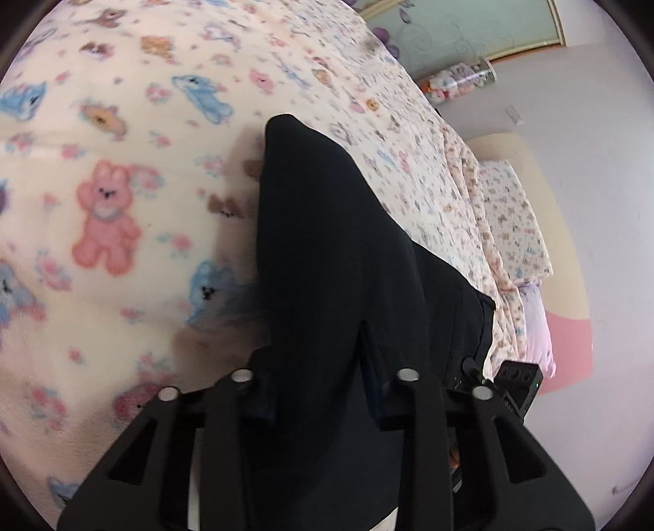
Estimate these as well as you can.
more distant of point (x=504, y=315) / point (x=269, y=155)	point (x=504, y=315)
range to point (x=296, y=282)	104 mm
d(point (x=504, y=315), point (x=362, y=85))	839 mm
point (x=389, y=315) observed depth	125 mm
